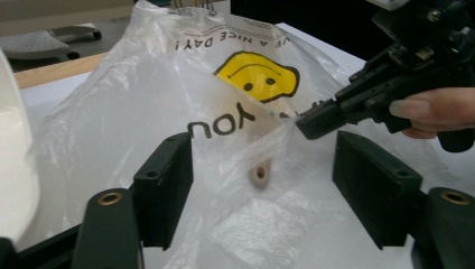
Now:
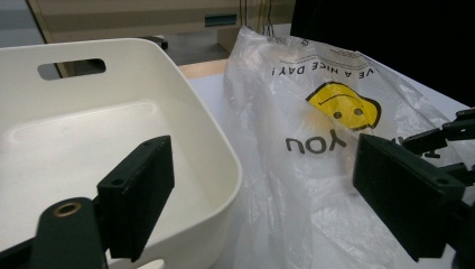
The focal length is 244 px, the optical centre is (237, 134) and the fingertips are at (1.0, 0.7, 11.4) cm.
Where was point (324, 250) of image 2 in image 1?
[218, 263]
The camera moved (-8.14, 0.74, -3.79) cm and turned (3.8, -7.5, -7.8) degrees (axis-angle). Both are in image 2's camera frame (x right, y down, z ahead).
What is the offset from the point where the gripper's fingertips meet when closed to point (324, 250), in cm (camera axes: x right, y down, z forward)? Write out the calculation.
Match in image 1: (218, 263)
Lens distortion: small
Corrected for the turn = (218, 263) rotated by (-3.8, 7.5, 7.8) degrees = (231, 282)
Parallax in x = 231 - 324 = -93 px
Pixels from centre = 231 - 237 = -6 px
Depth = (focal length * move right - pixels from centre * move ahead) / parallax = (244 * (-8.14) - (-6) * (-3.79)) / (-93) = (-1986.16 - 22.74) / (-93) = -2008.9 / (-93) = 21.6 cm
Right of the camera = (x - centre x) * depth / focal length = (324 - 237) * 21.6 / 244 = 7.7 cm
Down from the camera = (y - centre y) * depth / focal length = (250 - 134) * 21.6 / 244 = 10.3 cm
Offset = (right, down, depth) - fingertips = (7.7, 10.3, 21.6) - (1.0, 0.7, 11.4) = (6.7, 9.6, 10.2) cm
Would closing now pinch that exact spot? no
